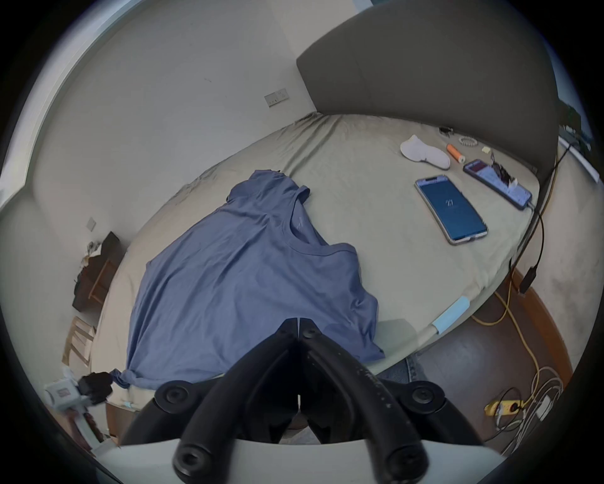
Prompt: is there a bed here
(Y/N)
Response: Y

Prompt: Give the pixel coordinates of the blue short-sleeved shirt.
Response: (249,277)

